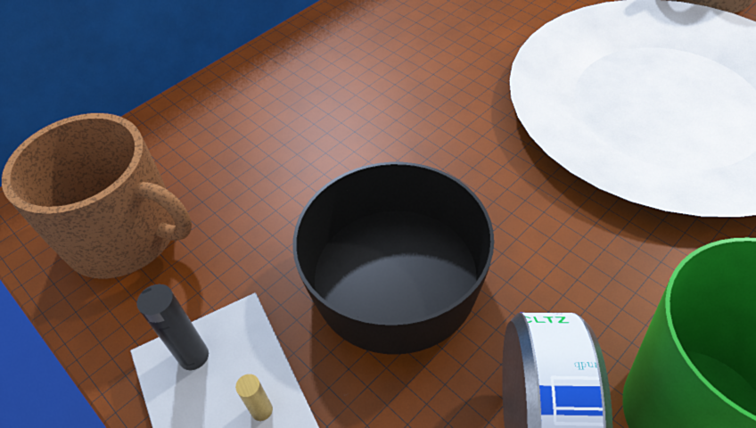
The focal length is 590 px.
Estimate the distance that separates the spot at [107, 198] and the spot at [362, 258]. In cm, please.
15.9 cm.
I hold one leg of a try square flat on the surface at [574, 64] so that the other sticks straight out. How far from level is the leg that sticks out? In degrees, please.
72 deg.
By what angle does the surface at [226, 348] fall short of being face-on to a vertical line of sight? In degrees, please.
0 deg.
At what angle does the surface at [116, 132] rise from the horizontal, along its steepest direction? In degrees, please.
90 deg.
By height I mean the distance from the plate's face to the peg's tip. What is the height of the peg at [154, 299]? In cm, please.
6.4 cm.
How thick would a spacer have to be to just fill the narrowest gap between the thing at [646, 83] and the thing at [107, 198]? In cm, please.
24.5 cm.
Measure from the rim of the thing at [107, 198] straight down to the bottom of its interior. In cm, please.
7.1 cm.
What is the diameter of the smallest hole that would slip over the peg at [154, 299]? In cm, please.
1.7 cm.
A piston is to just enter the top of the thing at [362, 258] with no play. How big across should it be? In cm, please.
11.3 cm.
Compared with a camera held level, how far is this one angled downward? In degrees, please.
51 deg.
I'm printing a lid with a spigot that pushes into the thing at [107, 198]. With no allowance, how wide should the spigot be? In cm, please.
7.5 cm.
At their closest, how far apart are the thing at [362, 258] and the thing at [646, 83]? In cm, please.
8.6 cm.
